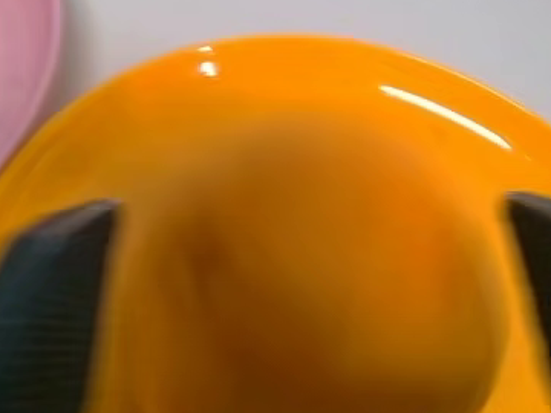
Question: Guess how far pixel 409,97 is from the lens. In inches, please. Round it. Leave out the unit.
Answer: 8

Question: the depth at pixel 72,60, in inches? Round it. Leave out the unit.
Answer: 8

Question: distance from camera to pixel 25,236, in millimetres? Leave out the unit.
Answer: 76

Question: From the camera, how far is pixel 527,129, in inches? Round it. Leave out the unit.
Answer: 8

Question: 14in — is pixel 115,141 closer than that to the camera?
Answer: Yes

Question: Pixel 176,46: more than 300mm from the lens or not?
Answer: No

